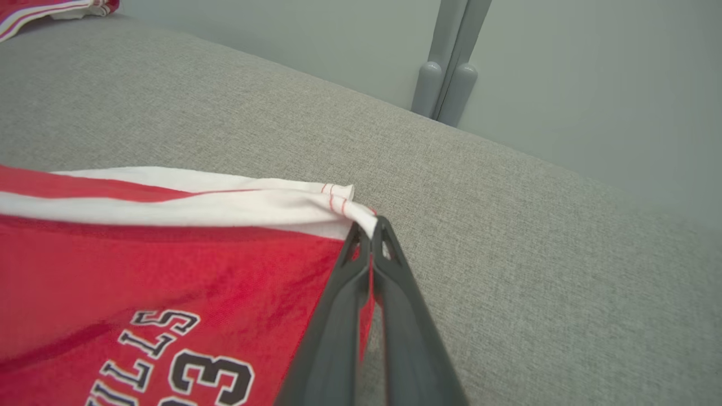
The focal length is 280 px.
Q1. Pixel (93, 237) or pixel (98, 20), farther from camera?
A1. pixel (98, 20)

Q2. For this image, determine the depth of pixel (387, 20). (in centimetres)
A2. 44 cm

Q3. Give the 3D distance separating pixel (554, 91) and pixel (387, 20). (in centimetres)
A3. 29 cm

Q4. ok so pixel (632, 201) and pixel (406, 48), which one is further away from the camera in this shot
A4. pixel (406, 48)

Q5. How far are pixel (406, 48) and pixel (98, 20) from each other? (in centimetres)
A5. 42 cm

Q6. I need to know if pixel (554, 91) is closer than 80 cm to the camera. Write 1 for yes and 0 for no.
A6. 1

